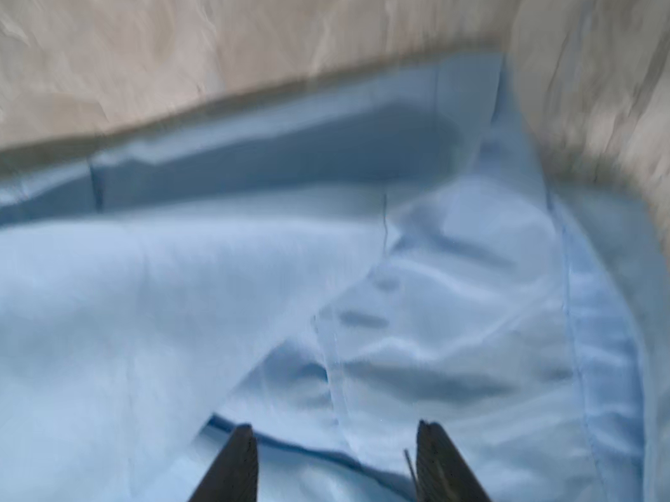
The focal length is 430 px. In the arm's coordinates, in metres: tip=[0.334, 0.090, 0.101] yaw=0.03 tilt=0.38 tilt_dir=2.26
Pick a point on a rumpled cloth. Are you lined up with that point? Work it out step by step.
Rumpled cloth: at (39, 356)
Spot straight below the gripper: (377, 299)
Offset right in the image ≈ -0.150 m
Offset up in the image ≈ -0.031 m
Image right, in the arm's axes = (cos(yaw), sin(yaw)) = (cos(0.03), sin(0.03)) = (1.000, 0.030)
Image up, in the arm's axes = (-sin(yaw), cos(yaw)) = (-0.030, 1.000)
Move = offset right * image right + offset up * image up = -0.150 * (1.000, 0.030) + (-0.031) * (-0.030, 1.000) = (-0.149, -0.035) m
New position = tip + move = (0.334, 0.090) + (-0.149, -0.035) = (0.185, 0.055) m
Distance to move = sqrt((-0.149)^2 + (-0.035)^2) = 0.153 m
Lined up (within 0.02 m)? 0.153 >= 0.02, so no
